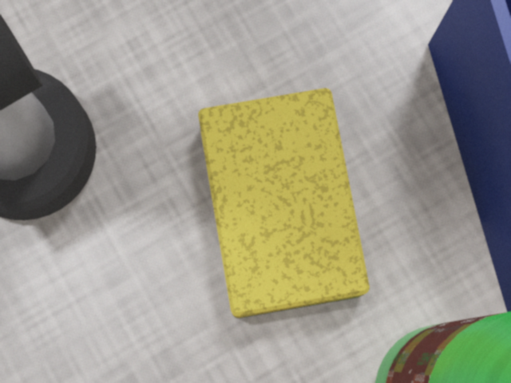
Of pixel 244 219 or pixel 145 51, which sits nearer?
pixel 244 219

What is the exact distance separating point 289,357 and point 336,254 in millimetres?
67

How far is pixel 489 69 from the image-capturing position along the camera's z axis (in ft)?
1.442

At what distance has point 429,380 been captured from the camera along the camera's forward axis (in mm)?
354

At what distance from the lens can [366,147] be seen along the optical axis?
1.722 ft

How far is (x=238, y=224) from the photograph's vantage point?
0.483 m

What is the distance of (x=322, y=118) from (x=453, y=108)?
79mm

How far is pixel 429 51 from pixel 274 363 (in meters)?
0.201

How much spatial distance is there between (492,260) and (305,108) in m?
0.136

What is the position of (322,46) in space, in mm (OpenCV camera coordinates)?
(39, -85, 535)

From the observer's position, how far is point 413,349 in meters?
0.424

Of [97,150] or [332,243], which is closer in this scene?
[332,243]

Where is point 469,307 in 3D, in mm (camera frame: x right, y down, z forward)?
(119, 64, 509)

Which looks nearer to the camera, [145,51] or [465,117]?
[465,117]

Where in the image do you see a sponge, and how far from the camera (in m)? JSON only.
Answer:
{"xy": [283, 203], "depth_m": 0.485}

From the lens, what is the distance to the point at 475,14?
1.442ft

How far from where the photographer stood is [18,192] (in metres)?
0.484

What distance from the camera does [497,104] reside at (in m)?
0.439
